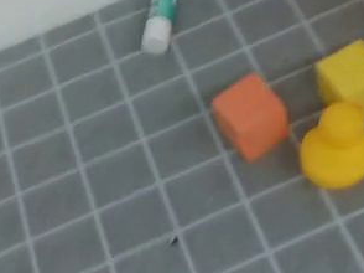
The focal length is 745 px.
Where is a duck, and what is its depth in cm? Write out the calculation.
Pixel: (337, 148)
Edge pixels: (337, 102), (337, 189)
Size in pixels = 189 - 102 = 87 px
Physical size ≈ 5.6 cm
Distance from the camera = focal length * physical size / size in pixels = 745 * 5.6 / 87 = 48.0 cm
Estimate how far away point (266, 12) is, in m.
0.586
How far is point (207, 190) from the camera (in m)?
0.513
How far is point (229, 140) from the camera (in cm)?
52.8
